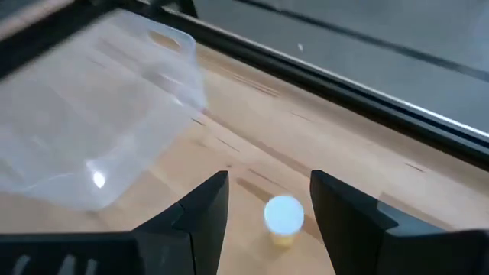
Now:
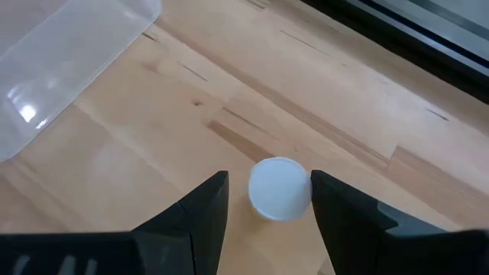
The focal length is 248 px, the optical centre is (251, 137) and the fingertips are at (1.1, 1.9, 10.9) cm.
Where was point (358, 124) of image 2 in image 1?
[350, 176]
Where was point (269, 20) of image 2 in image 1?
[280, 105]
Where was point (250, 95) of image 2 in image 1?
[267, 159]
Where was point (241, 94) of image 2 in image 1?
[261, 159]
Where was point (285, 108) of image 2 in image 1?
[293, 168]
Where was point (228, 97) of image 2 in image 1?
[252, 161]
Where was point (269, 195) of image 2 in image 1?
[282, 218]
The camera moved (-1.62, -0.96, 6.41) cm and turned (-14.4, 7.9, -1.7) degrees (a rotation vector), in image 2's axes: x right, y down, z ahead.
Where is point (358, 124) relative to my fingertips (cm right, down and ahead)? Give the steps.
Same point in image 1: (350, 176)
Lens distortion: small
With the camera's turn undone = (350, 176) rotated by (14.4, -7.9, 1.7) degrees = (311, 115)
Disparity in x = 311 − 358 = -47 px
Pixels from centre = 311 − 251 = 60 px
Depth = (focal length × move right − pixels from centre × move ahead) / disparity = (248 × (-1.62) − 60 × 6.41) / (-47) = (-401.76 − 384.6) / (-47) = -786.36 / (-47) = 16.7 cm
Right of the camera = (x − centre x) × depth / focal length = (358 − 251) × 16.7 / 248 = 7.2 cm
Down from the camera = (y − centre y) × depth / focal length = (124 − 137) × 16.7 / 248 = -0.9 cm
From the fingertips = (right, down, depth) − fingertips = (7.2, -0.9, 16.7) − (1.1, 1.9, 10.9) = (6.1, -2.8, 5.8) cm
Is that point where the fingertips would close? no
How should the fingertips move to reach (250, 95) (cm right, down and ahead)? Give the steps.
Same point in image 1: (267, 159)
Lens distortion: small
With the camera's turn undone = (267, 159) rotated by (14.4, -7.9, 1.7) degrees = (233, 96)
Disparity in x = 233 − 250 = -17 px
Pixels from centre = 233 − 251 = -18 px
Depth = (focal length × move right − pixels from centre × move ahead) / disparity = (248 × (-1.62) − (-18) × 6.41) / (-17) = (-401.76 − (-115.38)) / (-17) = -286.38 / (-17) = 16.8 cm
Right of the camera = (x − centre x) × depth / focal length = (250 − 251) × 16.8 / 248 = -0.1 cm
Down from the camera = (y − centre y) × depth / focal length = (95 − 137) × 16.8 / 248 = -2.8 cm
From the fingertips = (right, down, depth) − fingertips = (-0.1, -2.8, 16.8) − (1.1, 1.9, 10.9) = (-1.2, -4.7, 5.9) cm
Is that point where the fingertips would close? no
